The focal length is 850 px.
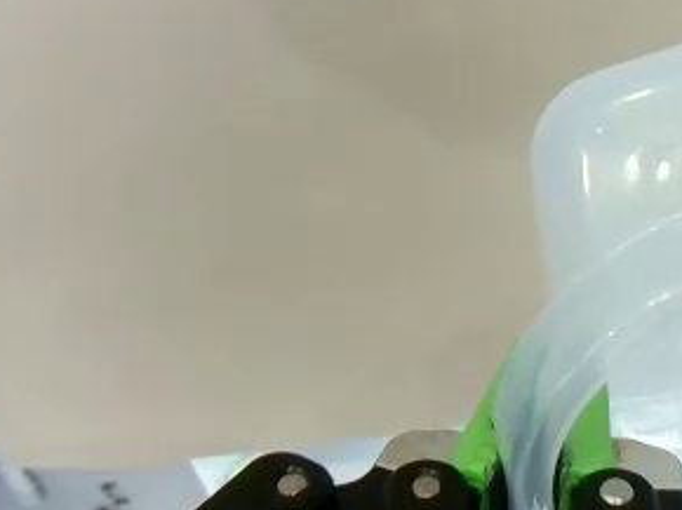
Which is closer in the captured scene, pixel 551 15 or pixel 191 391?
pixel 551 15

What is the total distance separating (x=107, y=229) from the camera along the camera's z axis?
15.36 inches

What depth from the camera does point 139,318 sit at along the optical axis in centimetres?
41.6

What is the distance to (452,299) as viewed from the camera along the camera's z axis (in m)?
0.39

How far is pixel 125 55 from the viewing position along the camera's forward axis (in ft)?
1.12

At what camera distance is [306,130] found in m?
0.35

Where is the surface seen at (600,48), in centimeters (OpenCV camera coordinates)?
(10.0, -8.1, 31.4)

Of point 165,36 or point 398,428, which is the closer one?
point 165,36

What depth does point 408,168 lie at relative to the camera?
35.3 centimetres

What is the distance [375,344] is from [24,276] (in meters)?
0.18

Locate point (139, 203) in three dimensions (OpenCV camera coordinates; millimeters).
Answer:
(-92, -22, 380)

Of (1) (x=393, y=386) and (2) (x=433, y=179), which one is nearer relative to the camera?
(2) (x=433, y=179)

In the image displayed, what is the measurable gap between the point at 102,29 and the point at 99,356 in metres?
0.18

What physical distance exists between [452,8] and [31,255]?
236mm

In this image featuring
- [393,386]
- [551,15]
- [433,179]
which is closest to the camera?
[551,15]

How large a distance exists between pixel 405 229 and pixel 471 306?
0.166 ft

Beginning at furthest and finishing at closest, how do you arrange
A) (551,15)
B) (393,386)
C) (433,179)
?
(393,386) > (433,179) > (551,15)

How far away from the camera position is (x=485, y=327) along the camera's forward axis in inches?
15.50

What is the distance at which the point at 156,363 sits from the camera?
1.417 feet

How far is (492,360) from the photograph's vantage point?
0.40 meters

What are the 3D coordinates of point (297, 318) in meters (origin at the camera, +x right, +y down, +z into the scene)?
(-0.021, 0.030, 0.404)

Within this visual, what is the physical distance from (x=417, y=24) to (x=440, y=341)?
15.5 centimetres

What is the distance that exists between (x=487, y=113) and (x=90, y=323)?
0.742ft
